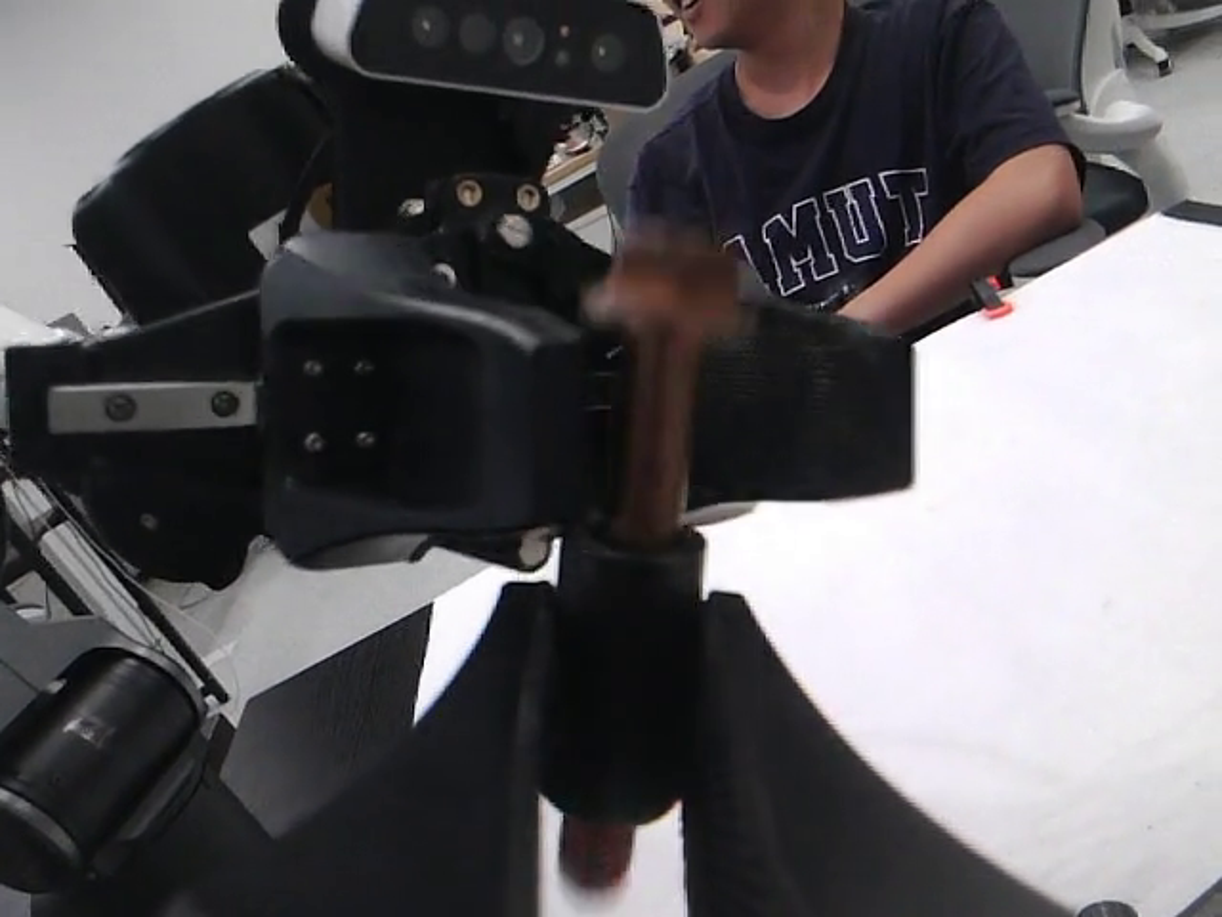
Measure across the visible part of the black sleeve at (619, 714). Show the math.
Real span ≈ 3.2 cm
Edges: (611, 822), (632, 550)
Apparent span = sqrt((632 - 611)^2 + (822 - 550)^2) = 273 px
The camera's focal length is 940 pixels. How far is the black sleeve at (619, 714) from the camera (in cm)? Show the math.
Distance = focal length * real span / apparent span = 940 * 3.2 / 273 = 11.0 cm
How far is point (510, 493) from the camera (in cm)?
11.6
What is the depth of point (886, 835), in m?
0.069
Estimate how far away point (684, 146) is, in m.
1.045
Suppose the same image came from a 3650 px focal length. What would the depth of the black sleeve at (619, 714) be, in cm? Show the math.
Distance = focal length * real span / apparent span = 3650 * 3.2 / 273 = 42.8 cm
